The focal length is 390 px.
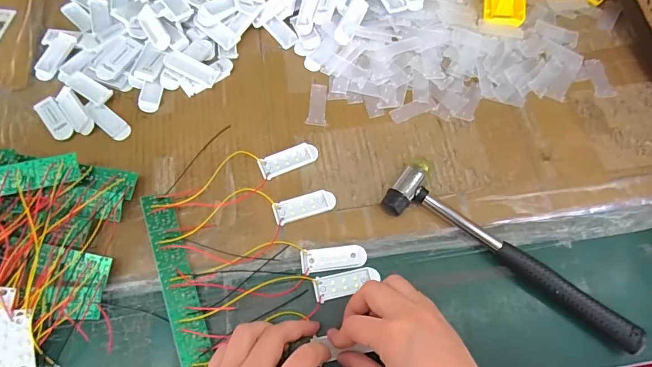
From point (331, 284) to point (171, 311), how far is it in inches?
5.31

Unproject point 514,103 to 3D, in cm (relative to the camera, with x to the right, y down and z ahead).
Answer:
(19.5, -8.2, 40.9)

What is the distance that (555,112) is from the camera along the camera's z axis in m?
0.407

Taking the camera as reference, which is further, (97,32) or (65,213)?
(97,32)

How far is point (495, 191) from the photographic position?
0.379 metres

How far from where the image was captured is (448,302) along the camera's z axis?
34.6 cm

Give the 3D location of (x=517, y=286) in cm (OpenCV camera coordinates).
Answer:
(16.9, 9.1, 34.9)

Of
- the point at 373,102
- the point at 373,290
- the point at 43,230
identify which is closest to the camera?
the point at 373,290

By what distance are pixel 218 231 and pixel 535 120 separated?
333 millimetres

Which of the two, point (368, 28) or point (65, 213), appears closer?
point (65, 213)

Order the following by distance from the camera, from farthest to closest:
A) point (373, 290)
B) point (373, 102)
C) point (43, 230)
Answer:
point (373, 102), point (43, 230), point (373, 290)

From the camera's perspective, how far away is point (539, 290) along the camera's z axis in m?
0.341

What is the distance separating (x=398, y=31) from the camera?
421 millimetres

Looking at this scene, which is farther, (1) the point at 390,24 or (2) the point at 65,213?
(1) the point at 390,24

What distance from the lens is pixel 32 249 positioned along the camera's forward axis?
0.333 metres

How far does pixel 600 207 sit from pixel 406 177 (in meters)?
0.187

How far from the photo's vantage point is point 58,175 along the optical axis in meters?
0.347

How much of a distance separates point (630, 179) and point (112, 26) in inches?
22.12

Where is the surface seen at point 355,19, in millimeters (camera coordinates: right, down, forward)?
(33, -179, 430)

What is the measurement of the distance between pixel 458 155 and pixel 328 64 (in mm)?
165

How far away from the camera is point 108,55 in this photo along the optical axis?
41.9cm

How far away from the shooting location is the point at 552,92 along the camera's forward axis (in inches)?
16.22

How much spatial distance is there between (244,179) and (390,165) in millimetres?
144
